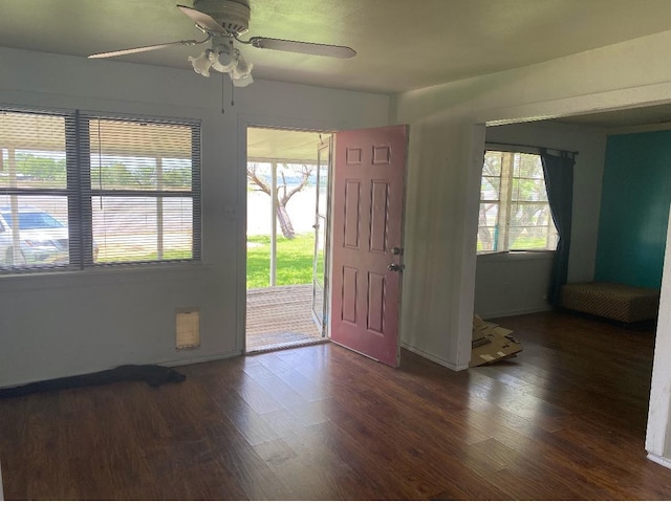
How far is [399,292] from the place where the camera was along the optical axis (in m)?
3.92

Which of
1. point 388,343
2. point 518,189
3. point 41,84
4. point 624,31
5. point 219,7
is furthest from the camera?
point 518,189

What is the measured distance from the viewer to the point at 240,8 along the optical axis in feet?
7.10

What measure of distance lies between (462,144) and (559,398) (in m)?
2.02

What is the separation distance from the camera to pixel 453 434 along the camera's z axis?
293cm

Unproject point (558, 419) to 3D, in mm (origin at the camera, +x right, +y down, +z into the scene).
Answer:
(1440, 1081, 3160)

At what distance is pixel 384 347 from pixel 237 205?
1687mm

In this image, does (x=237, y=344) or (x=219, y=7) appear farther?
(x=237, y=344)

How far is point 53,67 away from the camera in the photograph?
10.9 ft

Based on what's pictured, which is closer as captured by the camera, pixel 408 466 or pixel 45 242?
pixel 408 466

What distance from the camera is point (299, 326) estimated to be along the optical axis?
5.22 m

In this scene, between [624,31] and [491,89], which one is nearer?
[624,31]

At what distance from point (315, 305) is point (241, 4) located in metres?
3.57

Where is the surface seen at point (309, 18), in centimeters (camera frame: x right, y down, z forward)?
(-13, -117, 244)

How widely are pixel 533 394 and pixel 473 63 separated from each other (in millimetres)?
2372

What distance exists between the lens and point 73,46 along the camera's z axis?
122 inches

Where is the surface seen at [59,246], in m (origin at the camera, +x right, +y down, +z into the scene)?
(-1.97, -0.04, 3.49)

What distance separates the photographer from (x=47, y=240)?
11.3 ft

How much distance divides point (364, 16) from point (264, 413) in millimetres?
2396

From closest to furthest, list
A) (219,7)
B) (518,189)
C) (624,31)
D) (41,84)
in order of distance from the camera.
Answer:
1. (219,7)
2. (624,31)
3. (41,84)
4. (518,189)

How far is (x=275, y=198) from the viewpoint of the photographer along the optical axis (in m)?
7.20

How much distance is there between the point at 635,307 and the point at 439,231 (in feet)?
9.30

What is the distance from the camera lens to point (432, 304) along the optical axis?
167 inches
